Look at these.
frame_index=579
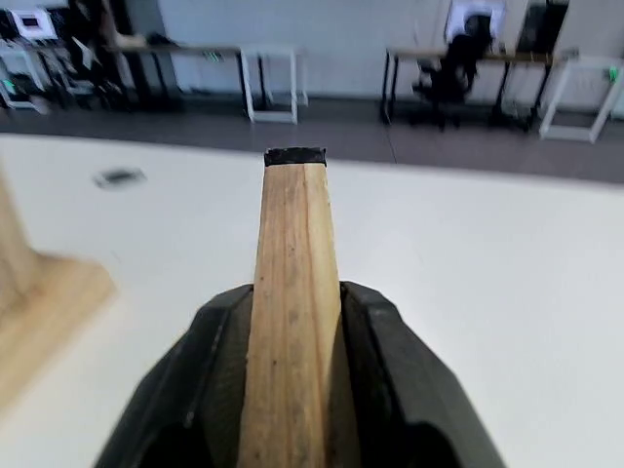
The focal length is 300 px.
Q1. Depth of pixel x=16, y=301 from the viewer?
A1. ~17.9 cm

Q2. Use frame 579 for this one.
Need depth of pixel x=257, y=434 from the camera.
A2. ~6.7 cm

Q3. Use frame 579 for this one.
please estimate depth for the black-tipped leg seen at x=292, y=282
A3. ~9.0 cm

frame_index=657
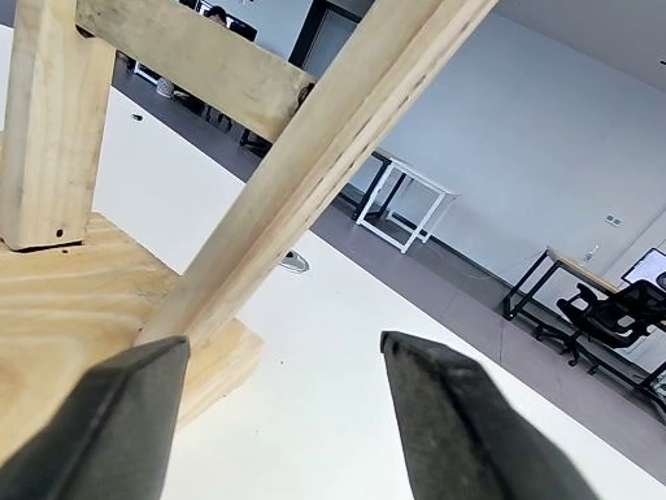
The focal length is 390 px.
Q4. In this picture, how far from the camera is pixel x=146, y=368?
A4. ~7.2 cm

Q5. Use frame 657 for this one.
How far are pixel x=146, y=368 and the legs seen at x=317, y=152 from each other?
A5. ~7.8 cm

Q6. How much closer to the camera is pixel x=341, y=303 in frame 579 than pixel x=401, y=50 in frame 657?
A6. 2.2 cm

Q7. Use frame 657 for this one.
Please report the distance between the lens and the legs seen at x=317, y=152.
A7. ~12.1 cm

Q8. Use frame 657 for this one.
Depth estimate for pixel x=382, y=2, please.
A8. ~11.2 cm

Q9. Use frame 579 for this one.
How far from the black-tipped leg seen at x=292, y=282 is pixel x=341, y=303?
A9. ~1.6 cm

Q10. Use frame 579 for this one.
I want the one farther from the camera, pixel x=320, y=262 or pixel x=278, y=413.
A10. pixel x=320, y=262

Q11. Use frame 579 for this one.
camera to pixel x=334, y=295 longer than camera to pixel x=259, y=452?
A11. yes

